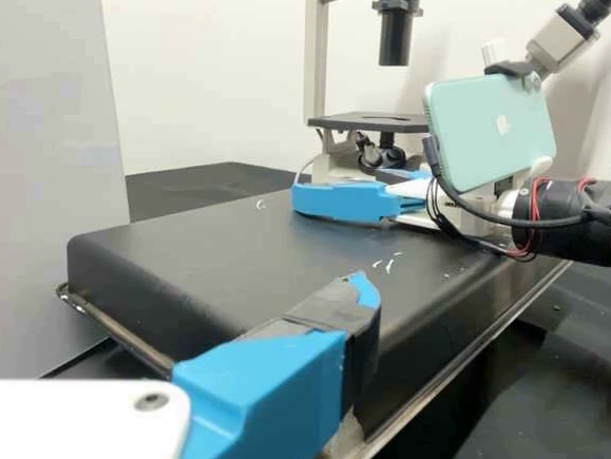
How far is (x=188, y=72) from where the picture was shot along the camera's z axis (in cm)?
117.2

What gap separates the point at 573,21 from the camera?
20.63 inches

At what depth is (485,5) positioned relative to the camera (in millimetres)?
780

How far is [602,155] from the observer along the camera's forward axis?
721 millimetres
